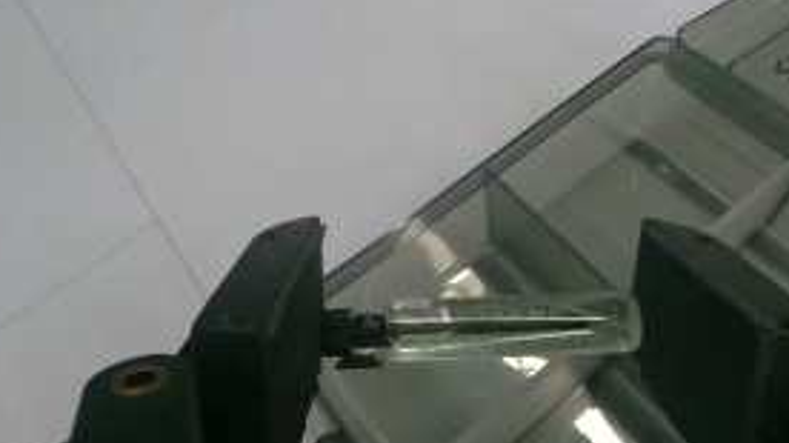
> What's the end-to-end length of the small tube at (550,327)?
A: 0.064 m B: 0.039 m
B: 0.039 m
> From this vantage point, how far off is the small tube at (550,327)?
A: 0.380 m B: 0.178 m C: 0.809 m D: 0.084 m
D: 0.084 m
